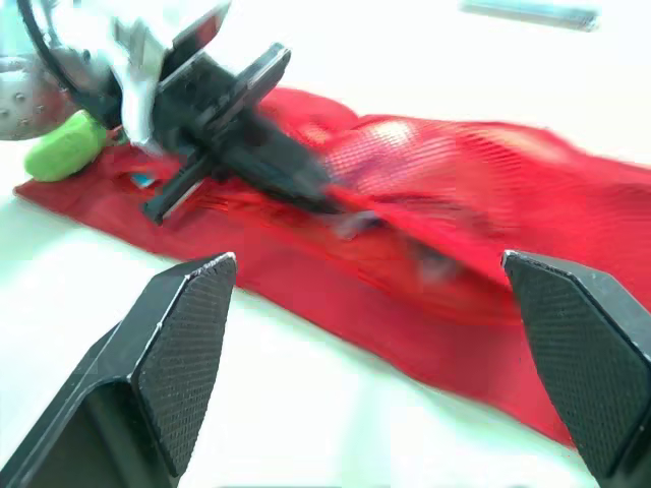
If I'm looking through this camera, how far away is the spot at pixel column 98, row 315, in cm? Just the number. 19.6
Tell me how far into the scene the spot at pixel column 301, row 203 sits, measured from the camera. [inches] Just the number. 8.4
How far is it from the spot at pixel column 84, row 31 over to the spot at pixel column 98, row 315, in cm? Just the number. 14.9
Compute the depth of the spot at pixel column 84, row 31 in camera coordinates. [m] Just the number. 0.206
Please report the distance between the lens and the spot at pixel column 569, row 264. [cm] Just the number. 8.0
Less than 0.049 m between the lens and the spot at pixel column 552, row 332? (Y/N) N
